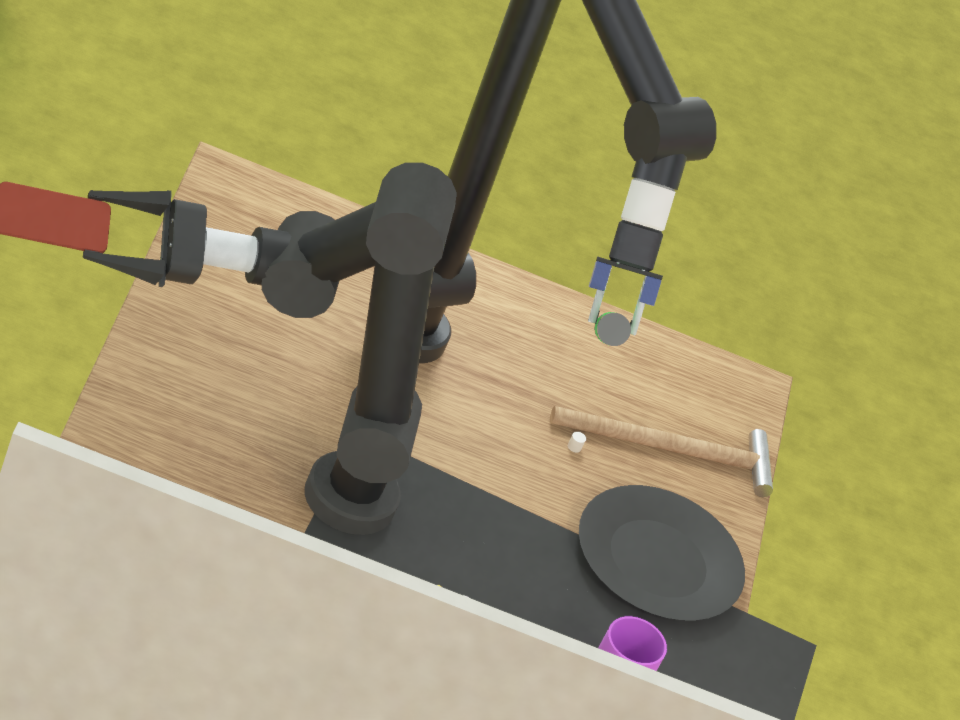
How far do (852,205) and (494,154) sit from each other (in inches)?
101.72

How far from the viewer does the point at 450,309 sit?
4.353 meters

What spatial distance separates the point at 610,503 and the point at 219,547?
93.8 cm

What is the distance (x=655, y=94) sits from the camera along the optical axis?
12.473ft

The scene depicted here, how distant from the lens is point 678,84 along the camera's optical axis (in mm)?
6607

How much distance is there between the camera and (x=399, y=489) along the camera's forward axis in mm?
4012

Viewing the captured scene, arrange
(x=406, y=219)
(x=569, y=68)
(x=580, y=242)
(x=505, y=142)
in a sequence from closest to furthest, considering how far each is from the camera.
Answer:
(x=406, y=219)
(x=505, y=142)
(x=580, y=242)
(x=569, y=68)

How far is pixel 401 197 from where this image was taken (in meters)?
3.645

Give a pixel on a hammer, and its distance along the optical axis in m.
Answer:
(678, 444), 4.273 m

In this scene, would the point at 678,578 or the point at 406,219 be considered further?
the point at 678,578

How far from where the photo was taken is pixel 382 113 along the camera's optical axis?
20.333 feet

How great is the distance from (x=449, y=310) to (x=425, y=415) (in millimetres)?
229

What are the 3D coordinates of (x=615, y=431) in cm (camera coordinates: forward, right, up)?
(425.3, 19.0, -10.0)

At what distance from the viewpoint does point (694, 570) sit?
412.6 centimetres

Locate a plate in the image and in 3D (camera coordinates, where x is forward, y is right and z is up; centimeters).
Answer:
(662, 552), at (413.1, 24.9, -26.3)

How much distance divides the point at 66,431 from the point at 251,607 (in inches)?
25.38

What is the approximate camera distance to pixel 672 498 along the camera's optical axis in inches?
165.19

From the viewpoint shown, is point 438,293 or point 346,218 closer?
point 346,218

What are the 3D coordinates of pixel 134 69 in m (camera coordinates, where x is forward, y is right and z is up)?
(6.040, -0.690, 0.580)
